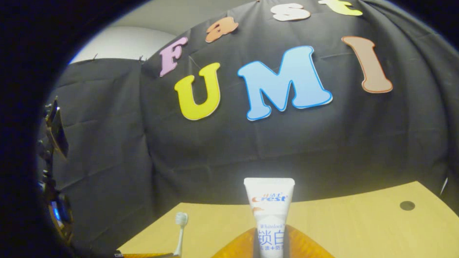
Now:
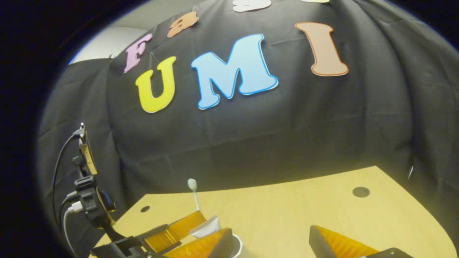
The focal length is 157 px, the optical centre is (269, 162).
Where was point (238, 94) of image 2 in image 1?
[291, 107]
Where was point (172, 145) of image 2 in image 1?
[216, 154]
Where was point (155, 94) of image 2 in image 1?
[197, 101]
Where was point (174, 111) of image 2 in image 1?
[219, 120]
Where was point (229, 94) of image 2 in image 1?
[281, 107]
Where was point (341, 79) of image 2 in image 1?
[387, 96]
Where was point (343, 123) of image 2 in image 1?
[389, 139]
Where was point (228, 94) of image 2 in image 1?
[281, 106]
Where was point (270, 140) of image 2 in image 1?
[322, 154]
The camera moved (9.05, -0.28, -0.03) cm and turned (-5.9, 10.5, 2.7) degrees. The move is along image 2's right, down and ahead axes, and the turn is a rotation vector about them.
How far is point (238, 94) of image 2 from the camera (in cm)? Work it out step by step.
Match in image 1: (291, 107)
Lens distortion: too large to triangulate
Depth ≈ 55.1 cm
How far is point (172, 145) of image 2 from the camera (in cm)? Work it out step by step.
Match in image 1: (216, 154)
Lens distortion: too large to triangulate
Depth ≈ 67.8 cm
